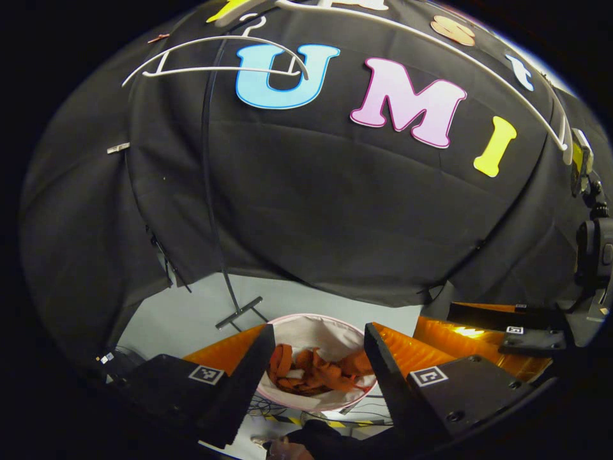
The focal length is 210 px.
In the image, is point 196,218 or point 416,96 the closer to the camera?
point 416,96

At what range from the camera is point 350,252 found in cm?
87.2

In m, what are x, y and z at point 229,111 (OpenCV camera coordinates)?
(-0.268, -0.450, 0.545)

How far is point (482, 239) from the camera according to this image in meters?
0.674

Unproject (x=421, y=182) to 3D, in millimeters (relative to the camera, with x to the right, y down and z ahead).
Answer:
(386, -186, 596)

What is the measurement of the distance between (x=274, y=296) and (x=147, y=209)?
2.798 ft

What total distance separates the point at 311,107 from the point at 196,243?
0.894 m

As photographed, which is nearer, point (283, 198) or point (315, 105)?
point (315, 105)

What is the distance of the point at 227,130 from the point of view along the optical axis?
0.595 metres

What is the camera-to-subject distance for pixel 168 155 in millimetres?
653

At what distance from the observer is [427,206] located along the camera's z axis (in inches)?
25.57

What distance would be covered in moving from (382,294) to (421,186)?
27.75 inches

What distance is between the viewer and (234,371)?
71 millimetres

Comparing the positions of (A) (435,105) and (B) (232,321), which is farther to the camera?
(B) (232,321)

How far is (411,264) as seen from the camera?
2.803 ft

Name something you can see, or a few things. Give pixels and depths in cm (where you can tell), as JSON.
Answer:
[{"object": "bare white hanger", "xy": [213, 61]}, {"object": "white rail", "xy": [442, 42]}, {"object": "orange garment", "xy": [315, 372]}, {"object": "thin black rack pole", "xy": [208, 191], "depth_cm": 48.5}, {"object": "round white laundry hamper", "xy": [328, 329]}]

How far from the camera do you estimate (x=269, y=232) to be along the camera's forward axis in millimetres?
883

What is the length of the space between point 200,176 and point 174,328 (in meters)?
0.932
